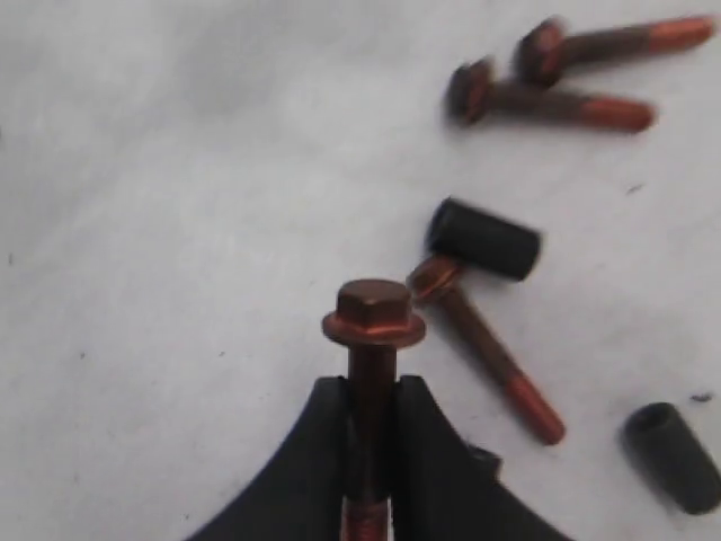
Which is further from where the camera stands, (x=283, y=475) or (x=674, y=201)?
(x=674, y=201)

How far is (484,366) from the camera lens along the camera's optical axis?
19.4cm

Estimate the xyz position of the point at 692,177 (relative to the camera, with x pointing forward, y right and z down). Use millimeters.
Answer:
(212, 124, -26)

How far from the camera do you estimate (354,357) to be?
0.096 m

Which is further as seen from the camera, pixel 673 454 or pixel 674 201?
pixel 674 201

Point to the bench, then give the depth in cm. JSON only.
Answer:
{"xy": [170, 225], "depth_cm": 18.2}

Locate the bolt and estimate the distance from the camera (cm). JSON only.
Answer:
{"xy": [374, 320], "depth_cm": 8.9}

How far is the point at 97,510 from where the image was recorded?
6.79 inches

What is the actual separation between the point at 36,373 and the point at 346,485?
125mm

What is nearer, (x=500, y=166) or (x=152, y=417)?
(x=152, y=417)

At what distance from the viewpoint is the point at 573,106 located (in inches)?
7.87

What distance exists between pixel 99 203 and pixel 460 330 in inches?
4.98

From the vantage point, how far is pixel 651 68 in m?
0.212

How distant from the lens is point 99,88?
18.0cm

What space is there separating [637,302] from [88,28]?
21.3 centimetres

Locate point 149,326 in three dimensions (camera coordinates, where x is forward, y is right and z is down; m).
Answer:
(0.179, -0.070, 0.026)

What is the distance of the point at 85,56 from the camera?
0.590 ft

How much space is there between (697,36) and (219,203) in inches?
7.40

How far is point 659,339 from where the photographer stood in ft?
0.677
